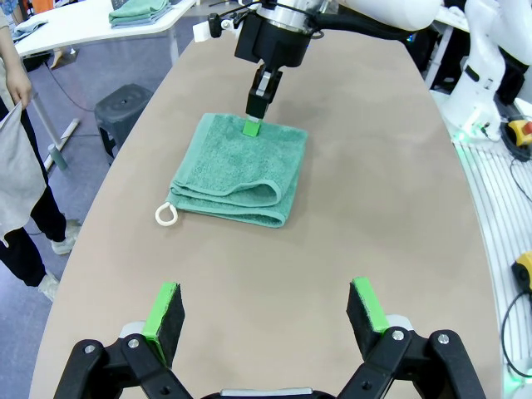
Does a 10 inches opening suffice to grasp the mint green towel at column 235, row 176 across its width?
yep

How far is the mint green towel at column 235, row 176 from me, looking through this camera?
16 inches

